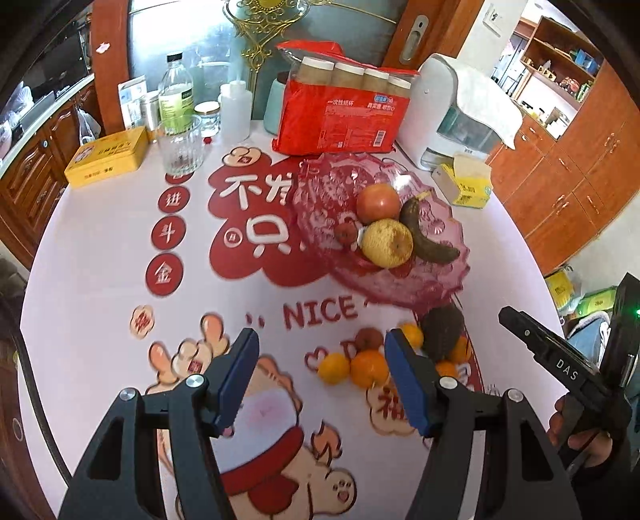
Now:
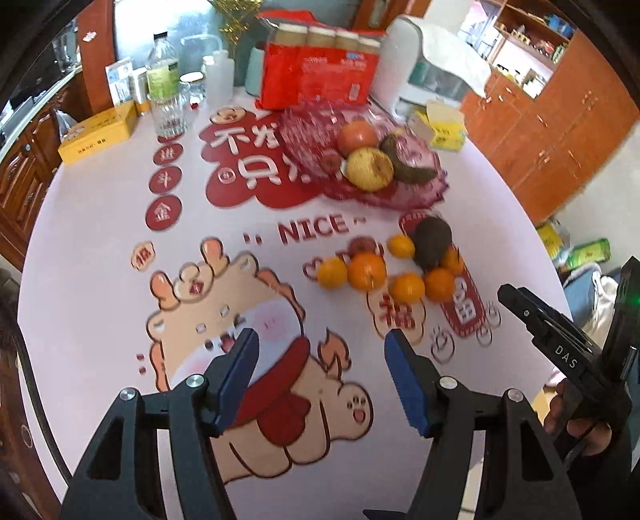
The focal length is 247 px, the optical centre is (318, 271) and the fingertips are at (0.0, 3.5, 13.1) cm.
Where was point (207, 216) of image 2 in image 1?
[208, 286]
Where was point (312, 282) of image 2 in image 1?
[312, 373]
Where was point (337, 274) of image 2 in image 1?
[338, 371]
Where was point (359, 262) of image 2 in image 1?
[363, 362]
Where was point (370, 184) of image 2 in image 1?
[387, 262]
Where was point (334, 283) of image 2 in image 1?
[334, 379]
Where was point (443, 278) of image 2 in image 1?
[447, 368]
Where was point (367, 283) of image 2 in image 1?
[368, 383]
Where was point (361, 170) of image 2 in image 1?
[378, 248]
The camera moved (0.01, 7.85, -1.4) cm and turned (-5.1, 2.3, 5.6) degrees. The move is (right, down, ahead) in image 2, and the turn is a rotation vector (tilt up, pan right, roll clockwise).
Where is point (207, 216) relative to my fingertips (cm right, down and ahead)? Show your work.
Same point in image 1: (208, 286)
Lens distortion: too large to triangulate
Depth by eye ≈ 28.9 cm
Right of the camera ≈ -14.3 cm
Down from the camera ≈ -7.1 cm
Offset = (right, down, depth) − fingertips = (-14.3, -7.1, 28.9) − (0.0, 3.5, 13.1) = (-14.3, -10.6, 15.8) cm
Between the fingers? no
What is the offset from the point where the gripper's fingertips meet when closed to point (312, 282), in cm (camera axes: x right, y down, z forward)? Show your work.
Same point in image 1: (312, 373)
Lens distortion: too large to triangulate
Depth by eye ≈ 28.1 cm
Right of the camera = (x − centre x) × depth ÷ focal length = (312 − 318) × 28.1 ÷ 247 = -0.7 cm
Down from the camera = (y − centre y) × depth ÷ focal length = (282 − 271) × 28.1 ÷ 247 = 1.3 cm
Offset = (right, down, depth) − fingertips = (-0.7, 1.3, 28.1) − (0.0, 3.5, 13.1) = (-0.7, -2.2, 15.0) cm
Between the fingers? no
